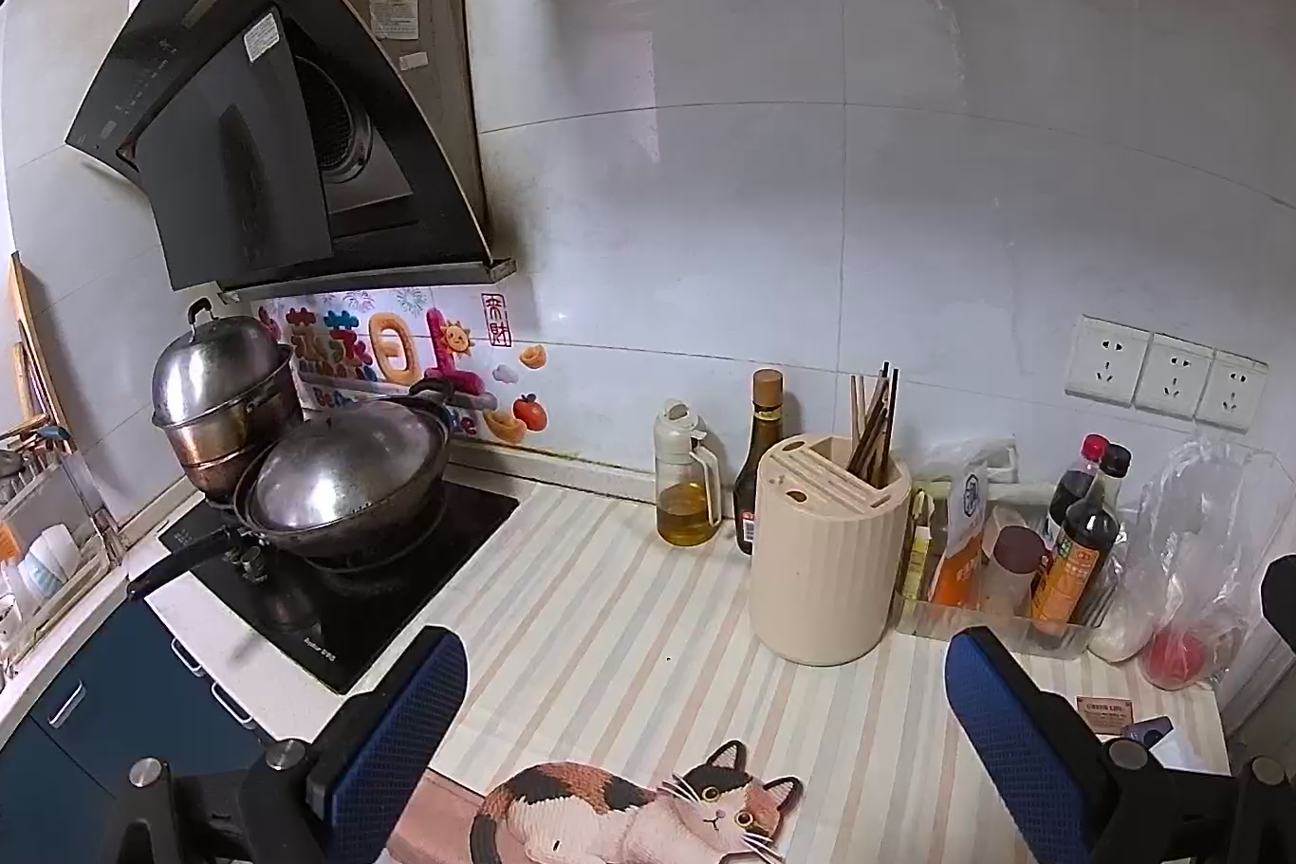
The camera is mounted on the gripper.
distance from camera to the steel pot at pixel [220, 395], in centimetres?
69.5 cm
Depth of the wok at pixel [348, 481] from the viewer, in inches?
24.2 in
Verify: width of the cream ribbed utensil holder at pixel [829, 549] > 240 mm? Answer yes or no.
no
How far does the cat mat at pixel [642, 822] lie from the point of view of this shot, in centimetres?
43.3 cm
